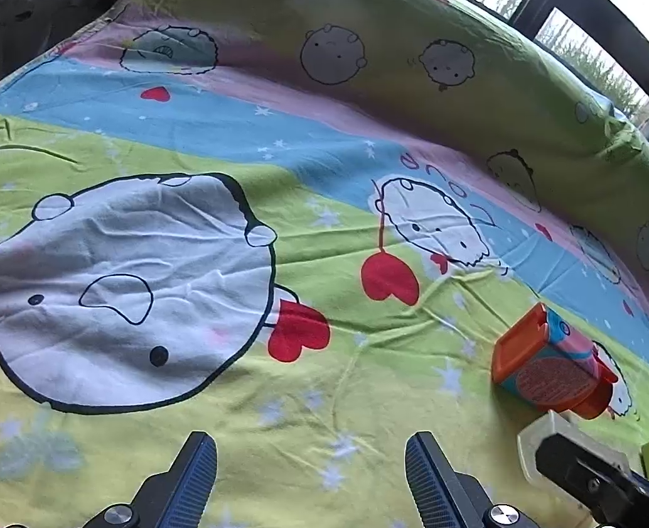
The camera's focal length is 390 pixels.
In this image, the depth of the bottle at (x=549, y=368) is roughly 19 cm.
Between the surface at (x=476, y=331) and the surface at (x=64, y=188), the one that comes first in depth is the surface at (x=64, y=188).
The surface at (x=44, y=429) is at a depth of 11 cm.
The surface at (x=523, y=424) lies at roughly 20 cm from the camera.
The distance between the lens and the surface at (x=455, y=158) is 42 cm.
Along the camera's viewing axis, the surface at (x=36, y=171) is 19 cm out.
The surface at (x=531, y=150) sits 48 cm from the camera.
